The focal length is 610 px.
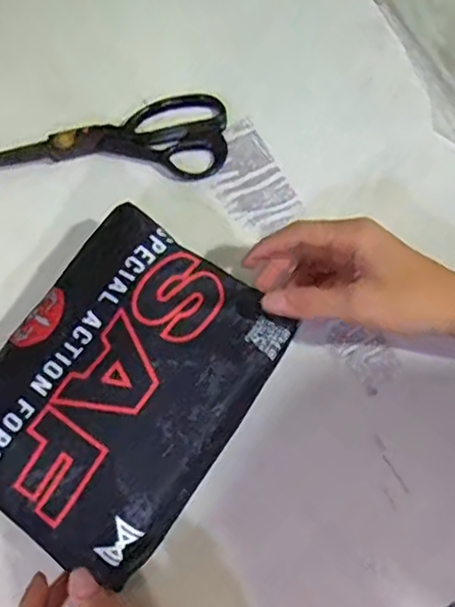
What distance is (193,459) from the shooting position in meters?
0.365

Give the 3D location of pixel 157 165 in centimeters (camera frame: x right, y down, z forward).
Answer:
(-5.6, -10.9, 50.5)

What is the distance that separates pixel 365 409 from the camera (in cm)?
42.0

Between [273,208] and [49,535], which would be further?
[273,208]

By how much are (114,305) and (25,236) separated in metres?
0.147

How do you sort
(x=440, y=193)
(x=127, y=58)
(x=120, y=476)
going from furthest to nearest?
1. (x=127, y=58)
2. (x=440, y=193)
3. (x=120, y=476)

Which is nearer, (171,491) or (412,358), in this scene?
(171,491)

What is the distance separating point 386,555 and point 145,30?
0.473 metres

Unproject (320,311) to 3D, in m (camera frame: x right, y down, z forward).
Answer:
(0.059, 0.007, 0.386)

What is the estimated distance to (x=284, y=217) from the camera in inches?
19.03

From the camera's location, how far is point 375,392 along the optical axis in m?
0.424

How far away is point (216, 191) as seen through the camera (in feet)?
1.631

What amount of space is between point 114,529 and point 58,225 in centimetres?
25.0

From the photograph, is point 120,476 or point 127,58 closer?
point 120,476

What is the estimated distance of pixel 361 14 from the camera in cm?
55.5

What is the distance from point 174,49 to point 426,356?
342 mm

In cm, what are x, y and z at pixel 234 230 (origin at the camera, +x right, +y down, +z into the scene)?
(0.6, -5.4, 48.0)

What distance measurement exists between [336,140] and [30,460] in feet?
1.123

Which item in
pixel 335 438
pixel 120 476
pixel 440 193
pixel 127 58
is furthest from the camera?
pixel 127 58

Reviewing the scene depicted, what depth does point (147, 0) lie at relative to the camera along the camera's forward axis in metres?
0.580

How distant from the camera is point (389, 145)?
50.6 cm

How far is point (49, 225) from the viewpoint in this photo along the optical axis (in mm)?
496

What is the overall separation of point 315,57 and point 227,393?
321 mm
